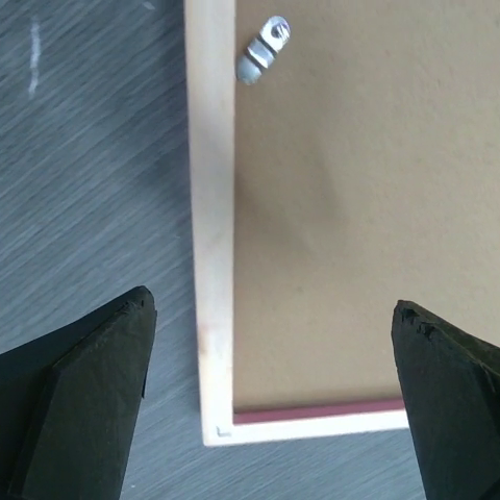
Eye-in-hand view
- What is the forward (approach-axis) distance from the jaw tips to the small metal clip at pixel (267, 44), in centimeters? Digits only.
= 7.5
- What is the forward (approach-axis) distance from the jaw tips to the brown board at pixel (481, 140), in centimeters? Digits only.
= 7.6
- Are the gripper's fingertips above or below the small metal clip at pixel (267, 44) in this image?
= below
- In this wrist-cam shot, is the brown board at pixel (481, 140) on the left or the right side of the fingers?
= right
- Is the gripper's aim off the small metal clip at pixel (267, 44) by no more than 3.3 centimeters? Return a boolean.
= false
